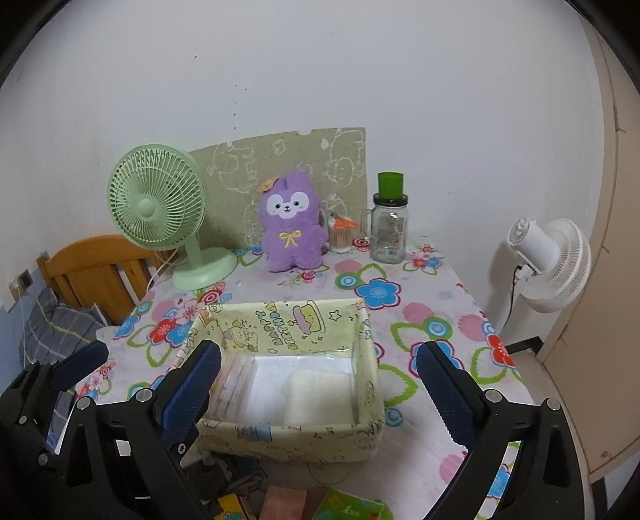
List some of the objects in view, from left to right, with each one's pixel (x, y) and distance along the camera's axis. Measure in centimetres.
green desk fan: [156, 198], 34.7 cm
purple plush toy: [289, 213], 49.7 cm
white sponge: [314, 397], 23.7 cm
cotton swab container: [340, 230], 53.7 cm
glass jar: [385, 225], 47.1 cm
green plastic cup: [390, 184], 43.2 cm

